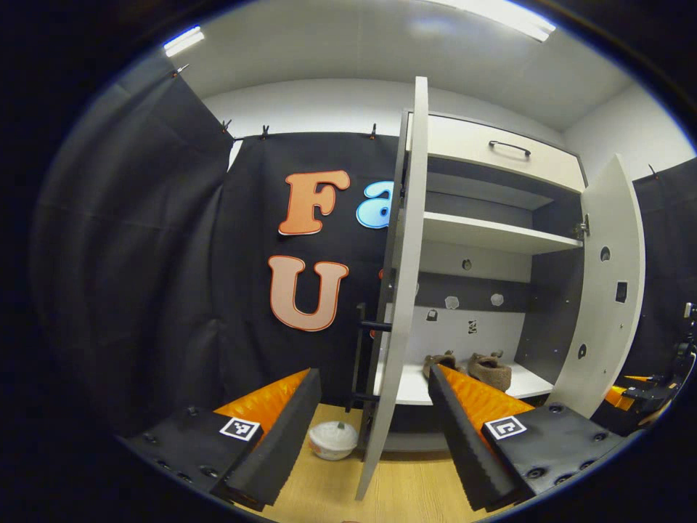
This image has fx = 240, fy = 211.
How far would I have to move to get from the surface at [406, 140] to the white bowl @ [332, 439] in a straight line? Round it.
0.97 metres
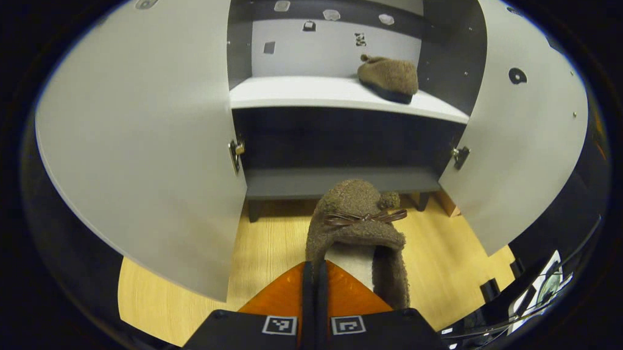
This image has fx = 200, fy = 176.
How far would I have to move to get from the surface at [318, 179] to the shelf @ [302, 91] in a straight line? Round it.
0.21 metres
